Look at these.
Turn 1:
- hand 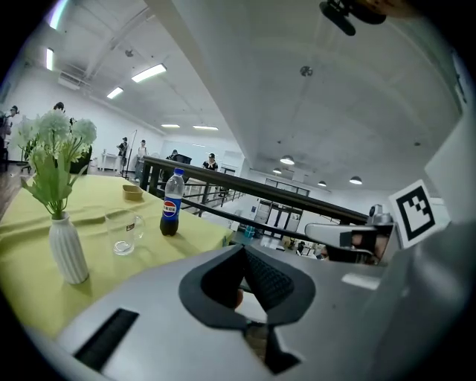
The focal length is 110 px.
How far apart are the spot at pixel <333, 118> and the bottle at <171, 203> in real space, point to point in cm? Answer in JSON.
{"value_cm": 404}
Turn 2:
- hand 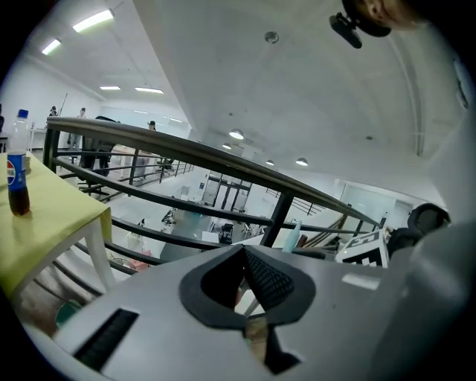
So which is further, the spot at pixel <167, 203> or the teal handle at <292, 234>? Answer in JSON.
{"value": "spot at pixel <167, 203>"}
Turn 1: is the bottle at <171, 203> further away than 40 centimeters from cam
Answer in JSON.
{"value": false}
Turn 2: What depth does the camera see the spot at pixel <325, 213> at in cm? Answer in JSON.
{"value_cm": 294}
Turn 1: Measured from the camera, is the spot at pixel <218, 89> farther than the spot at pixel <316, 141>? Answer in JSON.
{"value": false}
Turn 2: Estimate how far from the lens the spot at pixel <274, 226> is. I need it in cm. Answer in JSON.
{"value_cm": 54}
